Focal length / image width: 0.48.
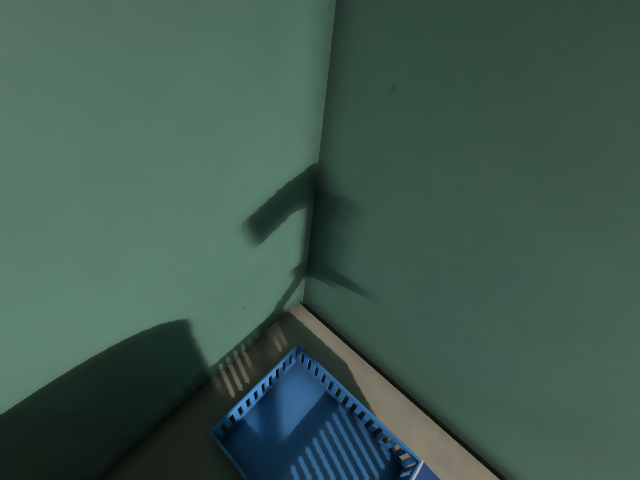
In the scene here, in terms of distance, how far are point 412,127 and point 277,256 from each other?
0.960 ft

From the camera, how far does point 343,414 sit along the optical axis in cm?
58.2

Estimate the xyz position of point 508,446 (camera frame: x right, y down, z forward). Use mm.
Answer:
(300, 328, 510)

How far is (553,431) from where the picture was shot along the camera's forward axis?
1.392 ft

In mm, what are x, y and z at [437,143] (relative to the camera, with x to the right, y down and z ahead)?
(116, -96, 318)

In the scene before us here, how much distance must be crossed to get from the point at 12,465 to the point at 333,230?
18.23 inches

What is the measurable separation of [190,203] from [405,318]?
0.367 m

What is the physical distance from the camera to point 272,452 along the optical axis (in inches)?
21.05

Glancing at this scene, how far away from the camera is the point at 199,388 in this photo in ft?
1.930

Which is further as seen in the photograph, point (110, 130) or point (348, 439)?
point (348, 439)

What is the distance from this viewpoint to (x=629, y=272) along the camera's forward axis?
0.870 ft

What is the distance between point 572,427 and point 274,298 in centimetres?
47.1

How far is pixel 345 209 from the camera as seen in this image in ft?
1.539

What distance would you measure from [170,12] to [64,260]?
0.198m

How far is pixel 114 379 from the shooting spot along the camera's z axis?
0.384 metres

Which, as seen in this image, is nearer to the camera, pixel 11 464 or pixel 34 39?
pixel 34 39

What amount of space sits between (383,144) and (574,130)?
0.173m

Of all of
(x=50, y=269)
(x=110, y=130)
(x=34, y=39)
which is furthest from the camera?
(x=50, y=269)

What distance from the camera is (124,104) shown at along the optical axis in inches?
8.68

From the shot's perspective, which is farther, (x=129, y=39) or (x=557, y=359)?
(x=557, y=359)

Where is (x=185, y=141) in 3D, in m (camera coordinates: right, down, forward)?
(-0.114, -0.084, 0.273)

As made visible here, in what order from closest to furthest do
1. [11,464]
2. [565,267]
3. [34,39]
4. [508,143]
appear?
[34,39] < [508,143] < [565,267] < [11,464]

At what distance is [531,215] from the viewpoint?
29.4cm
